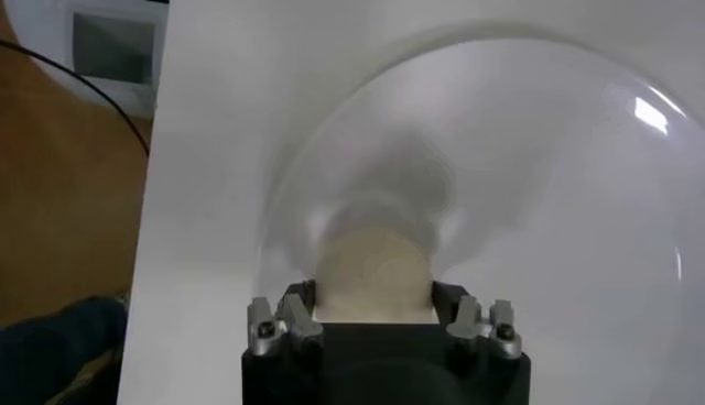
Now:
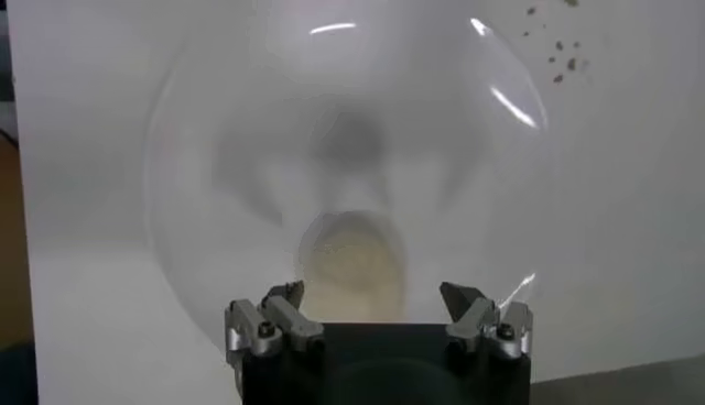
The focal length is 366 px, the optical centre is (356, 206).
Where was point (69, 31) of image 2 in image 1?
[218, 65]
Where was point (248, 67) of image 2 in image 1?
[395, 133]
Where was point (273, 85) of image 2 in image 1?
[418, 156]
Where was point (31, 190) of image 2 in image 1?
[148, 223]
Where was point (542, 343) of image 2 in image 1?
out of view
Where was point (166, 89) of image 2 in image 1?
[304, 146]
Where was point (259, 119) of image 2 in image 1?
[394, 191]
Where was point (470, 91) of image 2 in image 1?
[653, 201]
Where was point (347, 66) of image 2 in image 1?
[507, 147]
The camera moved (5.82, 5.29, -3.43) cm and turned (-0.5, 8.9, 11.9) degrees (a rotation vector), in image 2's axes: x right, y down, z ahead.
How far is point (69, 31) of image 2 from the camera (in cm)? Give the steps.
Same point in image 1: (218, 65)
Lens distortion: small
Corrected for the turn = (218, 65) rotated by (0.5, -8.9, -11.9) degrees = (118, 90)
Disparity in y = 90 - 31 = 59 px
Pixels from centre = 90 - 206 = -116 px
Depth = (focal length × move down - pixels from centre × move ahead) / disparity = (366 × 5.29 - (-116) × (-3.43)) / 59 = (1936.14 - 397.88) / 59 = 1538.26 / 59 = 26.1 cm
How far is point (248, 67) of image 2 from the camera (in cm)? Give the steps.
Same point in image 1: (395, 133)
Lens distortion: small
Corrected for the turn = (395, 133) rotated by (0.5, -8.9, -11.9) degrees = (322, 129)
Disparity in x = 322 - 248 = 74 px
Pixels from centre = 322 - 356 = -34 px
Depth = (focal length × move right - pixels from centre × move ahead) / disparity = (366 × 5.82 - (-34) × (-3.43)) / 74 = (2130.12 - 116.62) / 74 = 2013.5 / 74 = 27.2 cm
